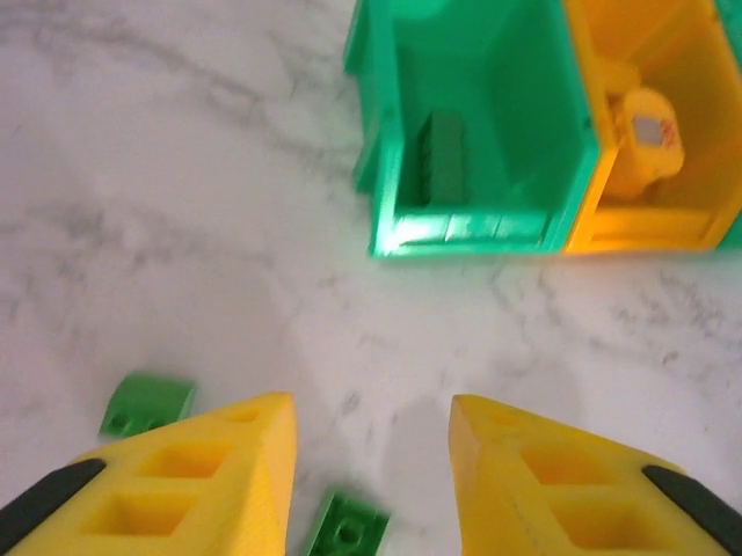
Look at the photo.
Q1. Relative to the gripper, how far over to the left or right is the small green lego @ (151,400)? I need it in millimeters. Return JSON. Positive means right.
A1. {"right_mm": -103}

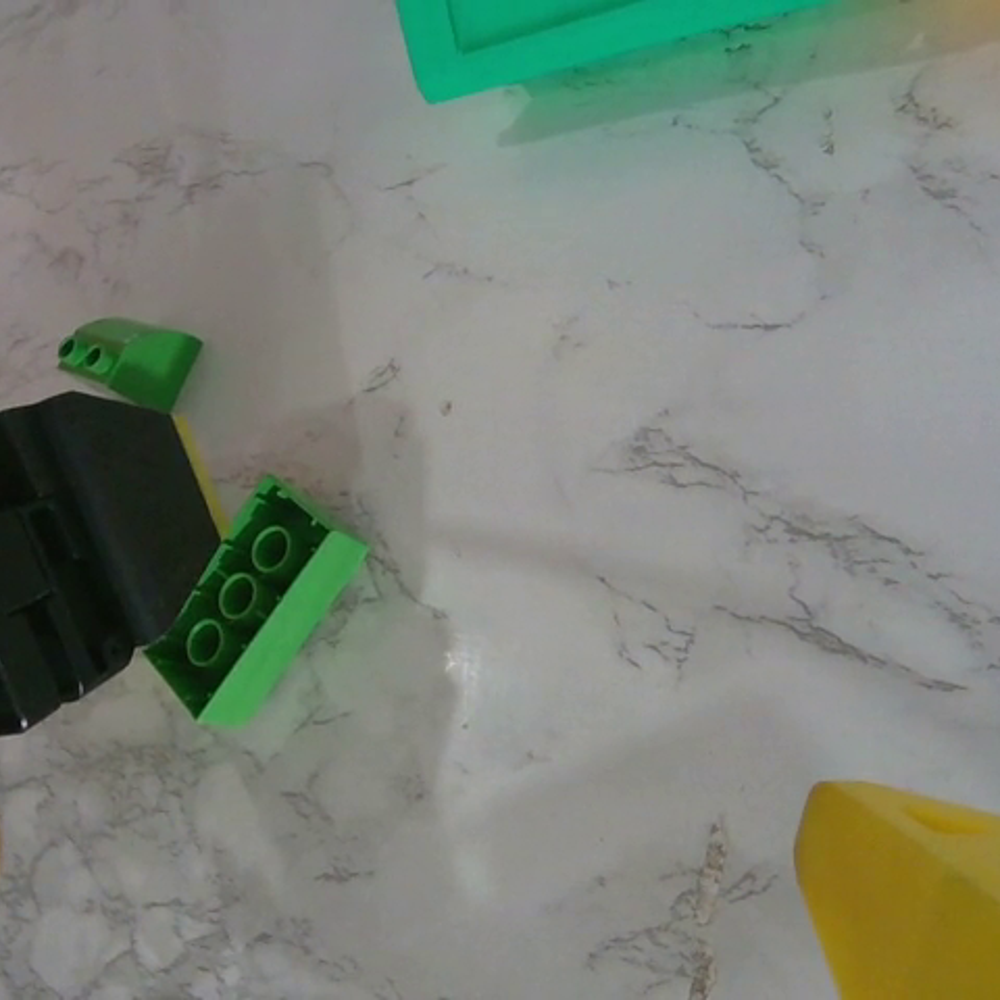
Q2. Relative to the gripper, how far over to the left or right is the longer green lego @ (282,563)? I need it in millimeters. Return JSON. Positive means right.
A2. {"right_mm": -31}

